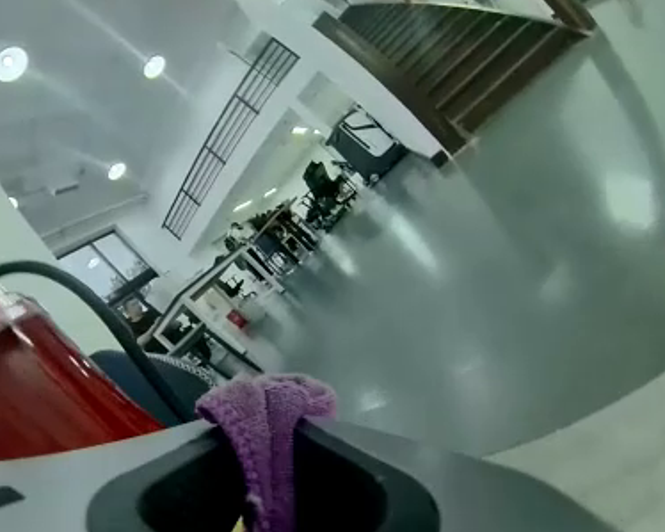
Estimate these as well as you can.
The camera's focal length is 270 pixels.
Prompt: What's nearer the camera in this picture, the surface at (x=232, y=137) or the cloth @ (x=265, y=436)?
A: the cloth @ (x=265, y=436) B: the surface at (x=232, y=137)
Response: A

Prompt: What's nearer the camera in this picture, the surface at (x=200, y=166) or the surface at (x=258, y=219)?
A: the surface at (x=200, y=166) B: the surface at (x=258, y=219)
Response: B

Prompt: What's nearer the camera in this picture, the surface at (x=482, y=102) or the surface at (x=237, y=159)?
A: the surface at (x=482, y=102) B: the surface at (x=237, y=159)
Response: A

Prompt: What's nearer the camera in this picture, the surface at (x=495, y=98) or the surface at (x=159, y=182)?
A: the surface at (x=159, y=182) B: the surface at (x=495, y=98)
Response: B

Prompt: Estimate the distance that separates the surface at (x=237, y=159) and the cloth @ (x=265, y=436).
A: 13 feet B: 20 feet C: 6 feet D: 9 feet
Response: B

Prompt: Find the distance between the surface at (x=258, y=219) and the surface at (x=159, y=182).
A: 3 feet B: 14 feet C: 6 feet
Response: B

